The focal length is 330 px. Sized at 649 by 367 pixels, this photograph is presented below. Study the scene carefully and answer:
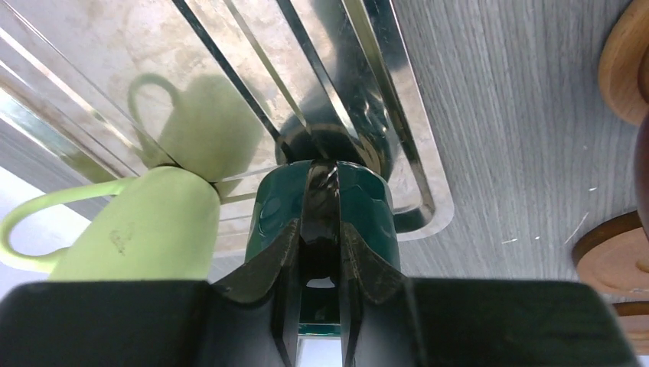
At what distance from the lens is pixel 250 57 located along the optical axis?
159mm

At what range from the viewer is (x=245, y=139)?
0.203 m

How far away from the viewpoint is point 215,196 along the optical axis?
24.3 cm

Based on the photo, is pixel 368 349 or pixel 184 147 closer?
pixel 368 349

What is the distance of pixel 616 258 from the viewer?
0.720 ft

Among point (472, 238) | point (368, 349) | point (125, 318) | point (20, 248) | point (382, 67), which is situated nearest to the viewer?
point (125, 318)

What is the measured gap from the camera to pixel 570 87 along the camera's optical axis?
14.5 cm

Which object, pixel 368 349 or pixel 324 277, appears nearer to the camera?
pixel 368 349

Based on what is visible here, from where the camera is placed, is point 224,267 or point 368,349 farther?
point 224,267

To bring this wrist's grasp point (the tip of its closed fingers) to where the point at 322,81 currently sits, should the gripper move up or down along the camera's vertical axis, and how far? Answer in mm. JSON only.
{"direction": "up", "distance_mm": 69}

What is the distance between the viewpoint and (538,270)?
0.870ft

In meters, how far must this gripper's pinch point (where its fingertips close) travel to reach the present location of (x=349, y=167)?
0.039

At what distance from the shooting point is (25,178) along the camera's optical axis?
28.7 cm

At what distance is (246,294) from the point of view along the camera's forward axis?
0.067m

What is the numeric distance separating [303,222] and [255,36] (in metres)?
0.088

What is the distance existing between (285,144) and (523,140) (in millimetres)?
130

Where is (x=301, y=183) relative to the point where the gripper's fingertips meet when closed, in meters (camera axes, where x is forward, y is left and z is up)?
(0.014, 0.009, 0.019)

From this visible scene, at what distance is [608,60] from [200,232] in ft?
0.743

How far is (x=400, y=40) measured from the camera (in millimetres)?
135

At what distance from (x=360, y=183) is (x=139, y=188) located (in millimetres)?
145

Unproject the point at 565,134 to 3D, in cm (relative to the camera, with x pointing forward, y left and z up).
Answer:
(16.4, -12.1, 2.6)

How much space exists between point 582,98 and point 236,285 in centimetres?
16.7

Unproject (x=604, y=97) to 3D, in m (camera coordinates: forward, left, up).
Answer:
(0.140, -0.120, 0.038)

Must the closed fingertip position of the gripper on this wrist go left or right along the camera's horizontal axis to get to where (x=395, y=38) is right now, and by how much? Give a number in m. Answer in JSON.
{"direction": "right", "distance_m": 0.032}

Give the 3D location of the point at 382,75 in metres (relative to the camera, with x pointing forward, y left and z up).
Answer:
(0.153, -0.027, 0.051)

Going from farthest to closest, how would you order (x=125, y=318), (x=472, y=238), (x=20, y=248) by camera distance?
(x=20, y=248)
(x=472, y=238)
(x=125, y=318)

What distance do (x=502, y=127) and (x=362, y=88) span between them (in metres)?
0.074
